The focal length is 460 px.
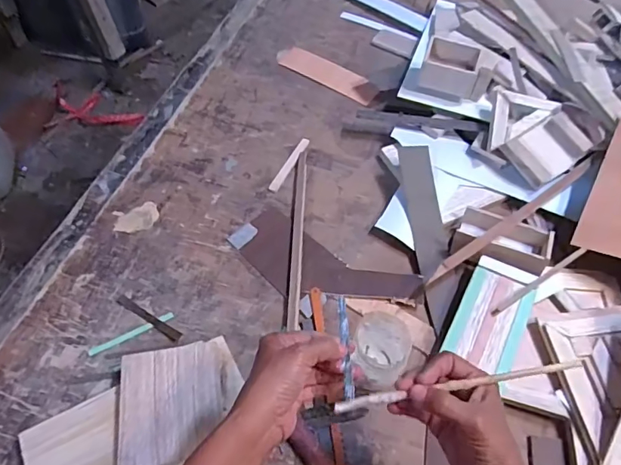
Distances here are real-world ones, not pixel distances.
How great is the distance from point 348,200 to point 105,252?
0.35 metres

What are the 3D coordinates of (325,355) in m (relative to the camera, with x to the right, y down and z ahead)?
(0.012, 0.102, 0.384)

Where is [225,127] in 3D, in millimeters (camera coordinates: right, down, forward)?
(-141, -175, 771)

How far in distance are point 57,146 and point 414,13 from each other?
1.44 m

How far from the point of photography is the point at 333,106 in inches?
31.41

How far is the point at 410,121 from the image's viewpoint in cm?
74.0

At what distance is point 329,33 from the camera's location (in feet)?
2.98

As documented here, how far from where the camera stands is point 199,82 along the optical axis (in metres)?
0.83

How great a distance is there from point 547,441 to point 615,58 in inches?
24.92

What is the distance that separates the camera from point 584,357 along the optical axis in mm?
543

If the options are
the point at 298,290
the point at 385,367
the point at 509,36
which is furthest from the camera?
the point at 509,36

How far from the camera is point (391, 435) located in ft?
1.72

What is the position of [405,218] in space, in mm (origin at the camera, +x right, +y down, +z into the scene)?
(134, -20, 655)

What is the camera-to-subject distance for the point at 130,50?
6.595 ft

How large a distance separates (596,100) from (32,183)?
1.73 m

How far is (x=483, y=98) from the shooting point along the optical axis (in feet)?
2.46

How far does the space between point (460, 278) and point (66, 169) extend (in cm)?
158.7

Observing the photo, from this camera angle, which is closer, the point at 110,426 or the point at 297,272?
the point at 110,426

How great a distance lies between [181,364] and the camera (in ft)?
1.74

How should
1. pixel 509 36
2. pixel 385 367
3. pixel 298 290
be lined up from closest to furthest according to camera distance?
pixel 385 367 → pixel 298 290 → pixel 509 36

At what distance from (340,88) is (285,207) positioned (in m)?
0.27

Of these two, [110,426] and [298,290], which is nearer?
[110,426]
